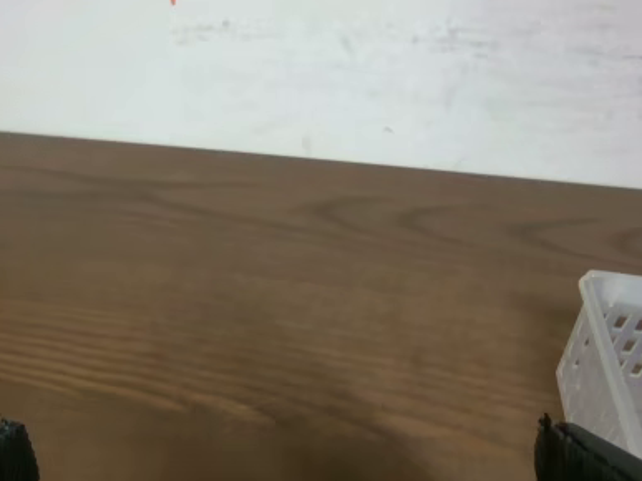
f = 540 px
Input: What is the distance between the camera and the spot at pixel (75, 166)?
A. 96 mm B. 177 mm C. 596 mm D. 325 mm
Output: C
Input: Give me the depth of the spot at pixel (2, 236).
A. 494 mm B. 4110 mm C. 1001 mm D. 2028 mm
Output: A
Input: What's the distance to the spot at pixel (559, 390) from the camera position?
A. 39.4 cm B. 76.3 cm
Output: A
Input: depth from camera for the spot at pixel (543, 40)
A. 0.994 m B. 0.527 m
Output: B
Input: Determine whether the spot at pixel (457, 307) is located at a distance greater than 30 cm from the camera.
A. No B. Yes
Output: B
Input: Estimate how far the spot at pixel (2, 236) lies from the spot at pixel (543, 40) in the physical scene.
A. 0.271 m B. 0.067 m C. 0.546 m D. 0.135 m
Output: C
